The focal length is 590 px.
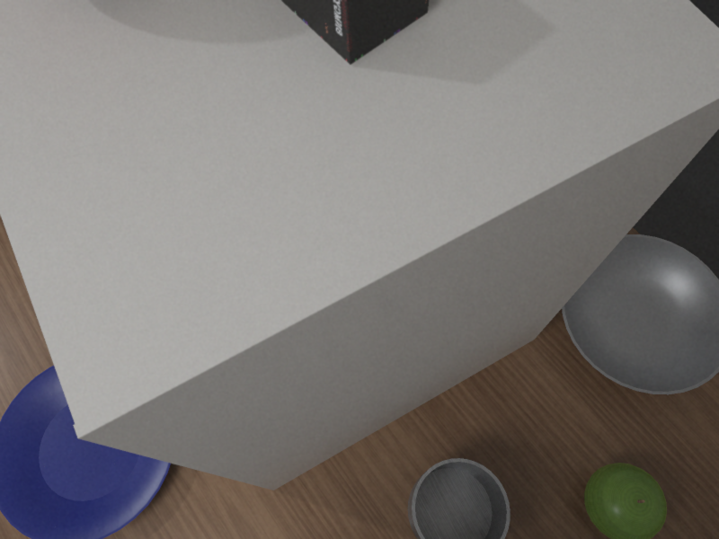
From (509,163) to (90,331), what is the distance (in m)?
0.18

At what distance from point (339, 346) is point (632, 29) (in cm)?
20.0

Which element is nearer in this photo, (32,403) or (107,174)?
(107,174)

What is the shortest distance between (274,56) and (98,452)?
505mm

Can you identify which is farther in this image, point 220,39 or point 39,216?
point 220,39

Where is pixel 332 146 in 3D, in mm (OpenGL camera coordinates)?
(-12, 52, -253)

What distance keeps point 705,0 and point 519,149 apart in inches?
73.68

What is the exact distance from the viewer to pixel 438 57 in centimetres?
27.0

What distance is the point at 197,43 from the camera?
0.911 feet

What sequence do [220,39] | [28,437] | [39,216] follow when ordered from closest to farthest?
1. [39,216]
2. [220,39]
3. [28,437]

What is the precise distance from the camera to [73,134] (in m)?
0.26

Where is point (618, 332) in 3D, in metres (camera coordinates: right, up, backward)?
(0.284, -0.069, -0.649)

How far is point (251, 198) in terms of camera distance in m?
0.24

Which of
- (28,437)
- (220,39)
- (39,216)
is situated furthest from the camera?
(28,437)

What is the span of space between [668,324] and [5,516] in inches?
28.03

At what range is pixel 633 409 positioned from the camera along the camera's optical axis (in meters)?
0.62

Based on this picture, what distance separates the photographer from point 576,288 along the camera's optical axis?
50.2cm

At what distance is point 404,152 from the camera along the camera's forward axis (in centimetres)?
25.1

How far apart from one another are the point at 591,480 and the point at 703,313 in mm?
227

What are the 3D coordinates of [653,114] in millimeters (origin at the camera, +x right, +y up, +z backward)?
(127, 67, -255)

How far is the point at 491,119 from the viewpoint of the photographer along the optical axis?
0.841 ft

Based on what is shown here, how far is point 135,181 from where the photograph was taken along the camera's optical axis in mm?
249
